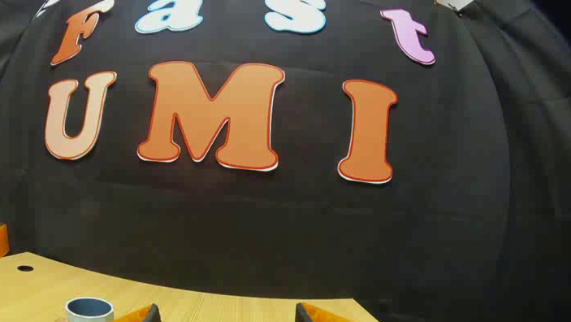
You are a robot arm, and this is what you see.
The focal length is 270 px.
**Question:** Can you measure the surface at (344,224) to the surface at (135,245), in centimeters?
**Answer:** Roughly 56.1 cm.

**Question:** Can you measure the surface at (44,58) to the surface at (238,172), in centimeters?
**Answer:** Roughly 86.7 cm.

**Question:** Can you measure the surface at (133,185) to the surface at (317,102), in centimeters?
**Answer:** Roughly 53.5 cm.

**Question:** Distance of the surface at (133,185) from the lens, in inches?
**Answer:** Roughly 23.0 in.

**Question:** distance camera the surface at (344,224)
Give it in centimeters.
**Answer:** The depth is 63.7 cm.

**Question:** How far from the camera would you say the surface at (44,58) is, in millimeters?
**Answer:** Maybe 562 mm.

